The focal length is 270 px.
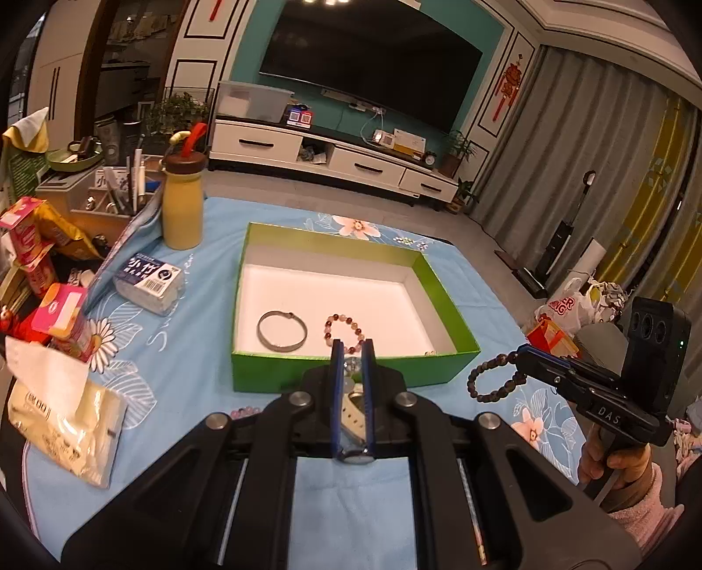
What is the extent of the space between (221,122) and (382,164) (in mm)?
1195

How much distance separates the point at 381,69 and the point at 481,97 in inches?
42.09

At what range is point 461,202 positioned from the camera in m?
2.559

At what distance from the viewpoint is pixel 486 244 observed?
2.276 meters

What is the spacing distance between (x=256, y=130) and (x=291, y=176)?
17.80 inches

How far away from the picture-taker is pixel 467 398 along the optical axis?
32.1 cm

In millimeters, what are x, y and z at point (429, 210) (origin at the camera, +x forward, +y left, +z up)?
(2379, -733, 627)

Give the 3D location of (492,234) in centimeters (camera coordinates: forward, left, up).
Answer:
(250.1, -146.3, 44.9)

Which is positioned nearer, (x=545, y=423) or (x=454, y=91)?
(x=545, y=423)

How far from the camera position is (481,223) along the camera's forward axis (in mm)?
2623

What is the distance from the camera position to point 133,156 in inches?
10.56

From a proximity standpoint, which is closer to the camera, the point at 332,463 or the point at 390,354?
the point at 332,463

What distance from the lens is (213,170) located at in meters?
1.585

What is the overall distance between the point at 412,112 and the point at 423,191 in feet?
2.295

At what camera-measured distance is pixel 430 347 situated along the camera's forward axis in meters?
0.372

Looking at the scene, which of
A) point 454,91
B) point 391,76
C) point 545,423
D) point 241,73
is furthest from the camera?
point 454,91

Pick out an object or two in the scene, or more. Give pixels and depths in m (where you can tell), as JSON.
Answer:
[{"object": "metal bangle", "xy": [281, 331]}, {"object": "white cabinet", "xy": [334, 160], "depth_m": 1.789}, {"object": "blue cloth", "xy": [184, 377], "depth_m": 0.220}, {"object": "red bead bracelet", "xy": [345, 330]}, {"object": "blue-labelled pack", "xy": [147, 283], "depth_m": 0.249}, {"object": "watch", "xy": [353, 412], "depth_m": 0.209}]

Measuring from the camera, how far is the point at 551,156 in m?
1.777
